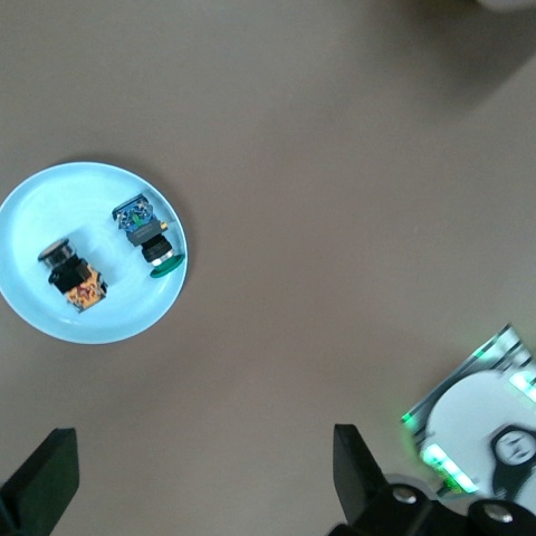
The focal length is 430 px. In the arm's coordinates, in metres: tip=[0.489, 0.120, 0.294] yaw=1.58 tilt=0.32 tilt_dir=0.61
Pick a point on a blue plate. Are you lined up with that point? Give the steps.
Blue plate: at (67, 200)
Spot straight below the gripper: (170, 234)
Offset right in the image: about -0.097 m
Offset up in the image: about 0.041 m
Image right, in the arm's axes = (cos(yaw), sin(yaw)) = (cos(1.58), sin(1.58)) = (-0.009, 1.000)
Image up, in the arm's axes = (-sin(yaw), cos(yaw)) = (-1.000, -0.009)
Move = offset right * image right + offset up * image up = -0.097 * (-0.009, 1.000) + 0.041 * (-1.000, -0.009) = (-0.040, -0.097) m
Target = tip + move = (0.489, 0.120) + (-0.040, -0.097) = (0.449, 0.023) m
Distance to move = sqrt((-0.040)^2 + (-0.097)^2) = 0.105 m
Lined up (within 0.02 m)? 0.105 >= 0.02, so no
